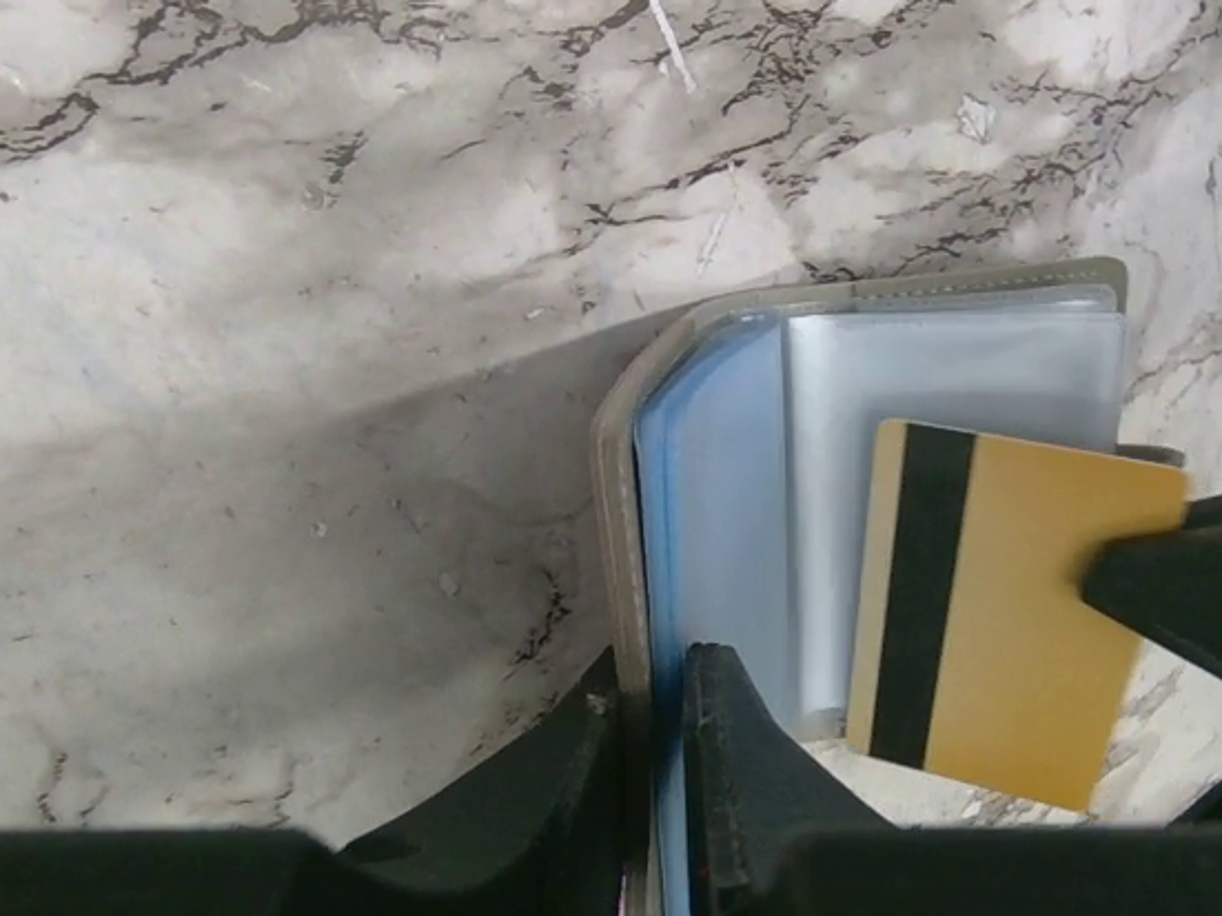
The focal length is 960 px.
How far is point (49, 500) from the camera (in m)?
0.124
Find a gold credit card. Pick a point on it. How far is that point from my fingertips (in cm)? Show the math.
Where the fingertips would meet: at (662, 664), depth ≈ 14.9 cm
Gold credit card: at (992, 664), depth ≈ 18.8 cm
Forward = object depth - fingertip depth = 18.8 - 14.9 = 3.9 cm
Right of the fingertips ≈ 6.3 cm
Down from the fingertips ≈ 0.5 cm
Total distance = sqrt(forward^2 + right^2 + down^2) = sqrt(3.9^2 + 6.3^2 + 0.5^2) = 7.4 cm
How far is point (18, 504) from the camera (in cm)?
12.2
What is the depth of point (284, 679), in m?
0.150
